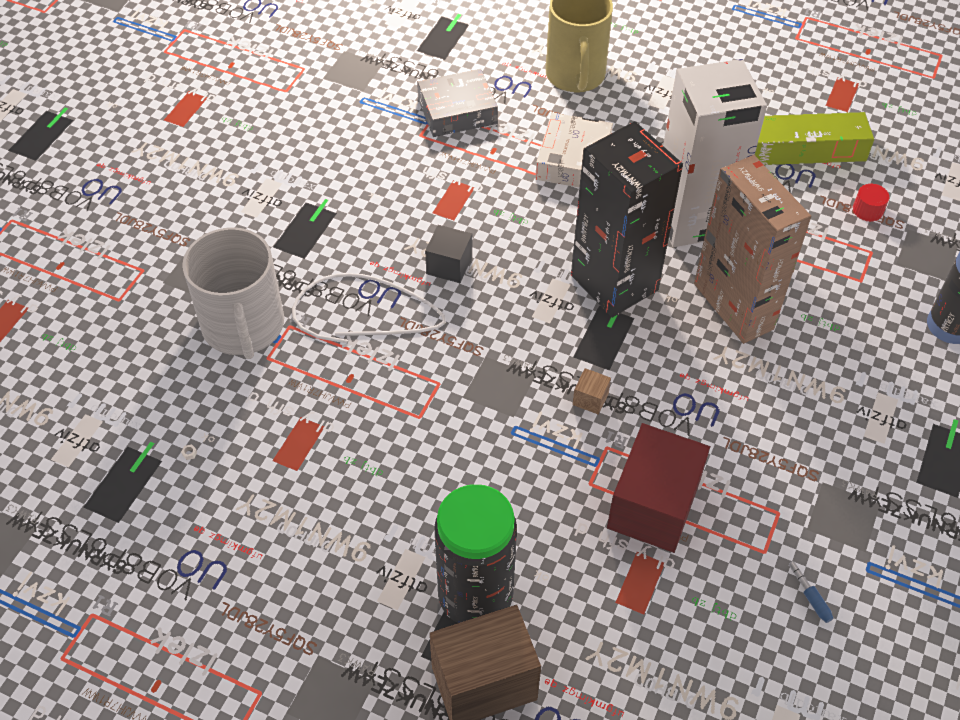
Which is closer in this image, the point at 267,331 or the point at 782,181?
the point at 267,331

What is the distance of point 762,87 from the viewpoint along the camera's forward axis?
1.54m

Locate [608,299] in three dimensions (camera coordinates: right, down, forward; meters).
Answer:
(0.137, -0.065, 1.313)

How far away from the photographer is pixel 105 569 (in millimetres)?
1153

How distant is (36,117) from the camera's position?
1.50 m

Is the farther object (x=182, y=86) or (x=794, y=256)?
(x=182, y=86)

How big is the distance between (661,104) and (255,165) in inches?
19.76

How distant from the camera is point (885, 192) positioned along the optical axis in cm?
140.0

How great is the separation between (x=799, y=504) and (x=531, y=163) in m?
0.52

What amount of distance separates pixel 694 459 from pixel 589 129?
18.93 inches

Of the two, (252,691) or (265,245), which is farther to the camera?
(265,245)

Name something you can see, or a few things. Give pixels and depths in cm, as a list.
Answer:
- box [657,487]: 113.1 cm
- block [591,391]: 123.7 cm

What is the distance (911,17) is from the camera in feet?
5.31

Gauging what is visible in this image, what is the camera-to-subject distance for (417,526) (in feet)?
3.87

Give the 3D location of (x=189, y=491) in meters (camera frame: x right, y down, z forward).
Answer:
(-0.284, 0.128, 1.201)

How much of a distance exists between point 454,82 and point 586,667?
2.440 feet

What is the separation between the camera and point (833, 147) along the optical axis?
4.733ft

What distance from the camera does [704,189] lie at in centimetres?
131.6
